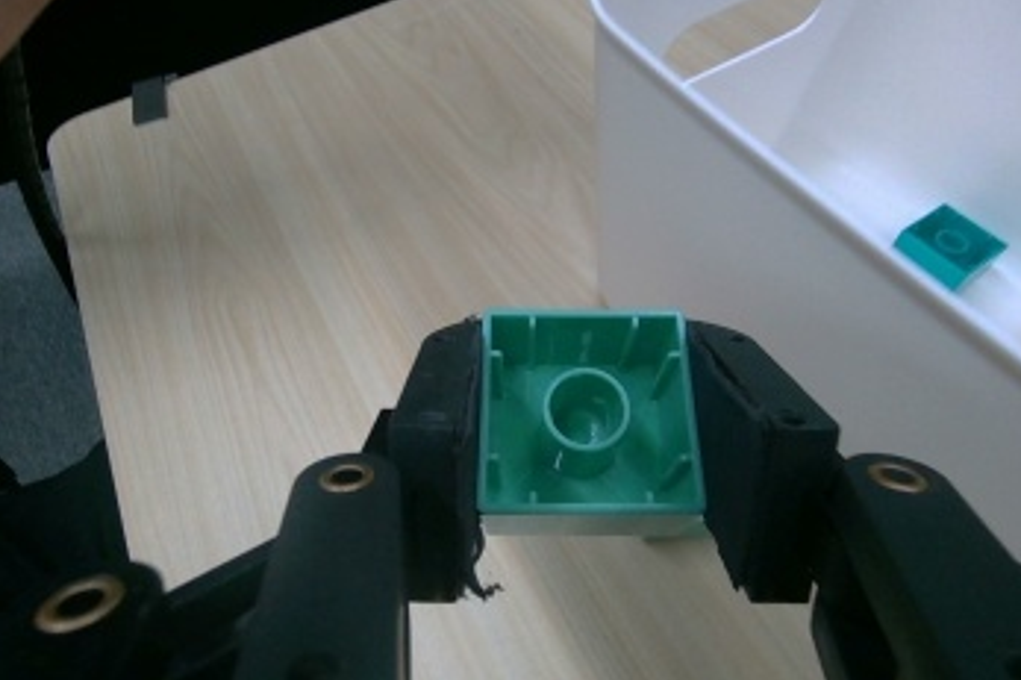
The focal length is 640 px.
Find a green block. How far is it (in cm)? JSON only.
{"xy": [945, 242], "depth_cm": 27.8}
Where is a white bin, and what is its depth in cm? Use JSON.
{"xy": [954, 89], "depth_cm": 27.0}
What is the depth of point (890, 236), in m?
0.31
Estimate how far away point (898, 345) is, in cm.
13.1
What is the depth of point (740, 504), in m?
0.08
